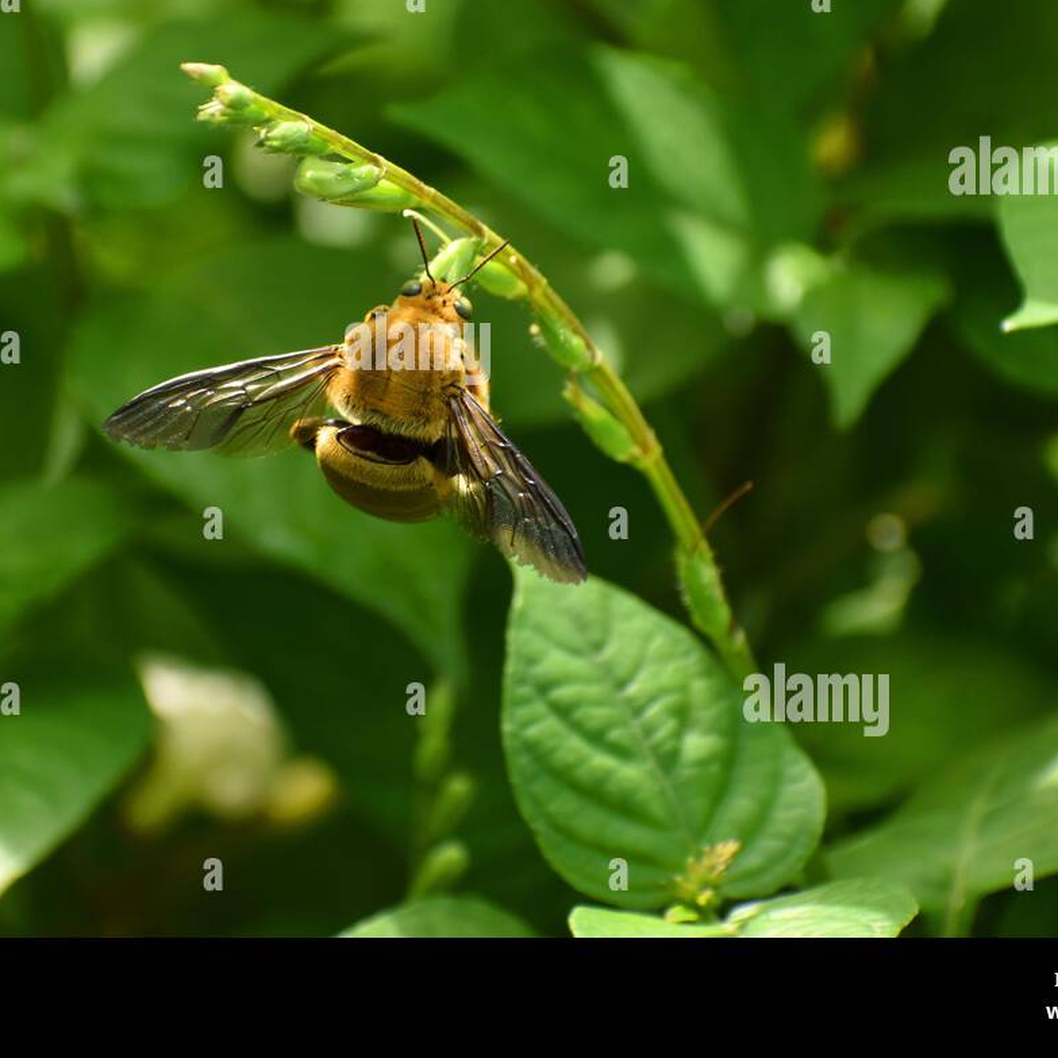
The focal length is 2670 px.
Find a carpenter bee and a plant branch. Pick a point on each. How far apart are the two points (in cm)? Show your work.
Carpenter bee: pixel (377, 422), depth ≈ 19.6 cm
Plant branch: pixel (547, 327), depth ≈ 17.2 cm
Gap across the image ≈ 1.3 cm
Depth gap = 19.6 - 17.2 = 2.4 cm
Straight-line distance = √(gap across the image² + depth gap²) = √(1.3² + 2.4²) = 2.7 cm
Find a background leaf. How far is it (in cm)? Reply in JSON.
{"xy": [1042, 801], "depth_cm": 20.4}
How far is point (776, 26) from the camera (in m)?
0.24
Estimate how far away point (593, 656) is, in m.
0.19
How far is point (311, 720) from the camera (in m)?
0.24
